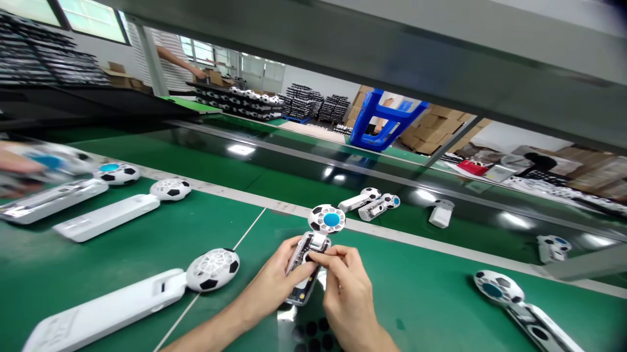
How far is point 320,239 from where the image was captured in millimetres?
244

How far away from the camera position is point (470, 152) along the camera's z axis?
6.164 meters

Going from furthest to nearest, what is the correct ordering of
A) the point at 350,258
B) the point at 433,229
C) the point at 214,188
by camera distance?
1. the point at 433,229
2. the point at 214,188
3. the point at 350,258

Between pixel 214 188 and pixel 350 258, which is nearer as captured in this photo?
pixel 350 258

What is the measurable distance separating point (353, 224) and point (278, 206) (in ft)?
0.685

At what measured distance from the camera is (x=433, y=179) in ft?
3.762

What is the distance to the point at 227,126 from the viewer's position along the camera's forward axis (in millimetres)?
1196

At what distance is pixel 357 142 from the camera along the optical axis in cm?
108.1

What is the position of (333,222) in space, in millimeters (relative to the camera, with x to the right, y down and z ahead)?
(24, 104, 243)

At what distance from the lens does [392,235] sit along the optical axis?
1.313 feet

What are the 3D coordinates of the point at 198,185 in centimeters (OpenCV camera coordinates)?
(-30.8, 4.3, 39.2)

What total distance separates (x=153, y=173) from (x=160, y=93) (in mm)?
1052

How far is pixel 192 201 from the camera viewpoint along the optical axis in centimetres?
34.4

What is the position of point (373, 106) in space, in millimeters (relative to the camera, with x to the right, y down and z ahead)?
(327, -526, 910)

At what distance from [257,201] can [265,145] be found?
44.4 cm

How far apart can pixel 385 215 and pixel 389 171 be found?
75.0cm

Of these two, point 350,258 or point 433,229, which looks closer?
point 350,258

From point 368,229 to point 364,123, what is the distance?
2.923ft

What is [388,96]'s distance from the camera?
5.454 feet

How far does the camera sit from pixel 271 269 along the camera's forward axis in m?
0.198

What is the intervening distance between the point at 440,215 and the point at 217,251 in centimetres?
61.2

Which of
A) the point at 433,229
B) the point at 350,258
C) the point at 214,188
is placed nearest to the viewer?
the point at 350,258
